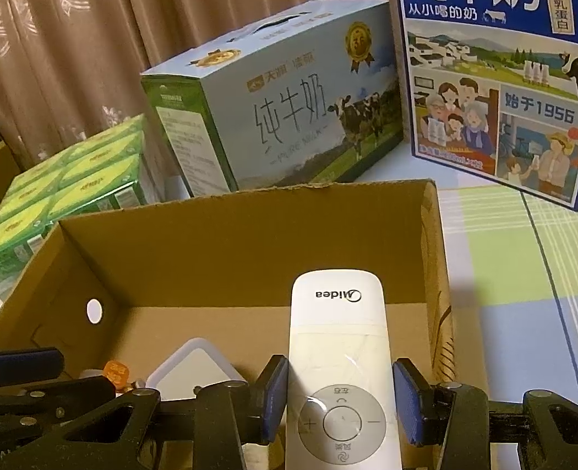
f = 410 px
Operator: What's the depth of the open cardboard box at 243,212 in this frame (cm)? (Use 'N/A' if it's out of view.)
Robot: The distance between the lens and the open cardboard box at 243,212 is 30.2 cm.
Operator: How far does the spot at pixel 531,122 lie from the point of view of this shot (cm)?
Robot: The distance from the camera to the spot at pixel 531,122 comes out to 35.4 cm.
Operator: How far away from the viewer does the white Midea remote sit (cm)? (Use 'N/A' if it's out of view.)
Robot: The white Midea remote sits 14.8 cm from the camera.
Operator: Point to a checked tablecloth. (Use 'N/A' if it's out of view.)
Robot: 535,284
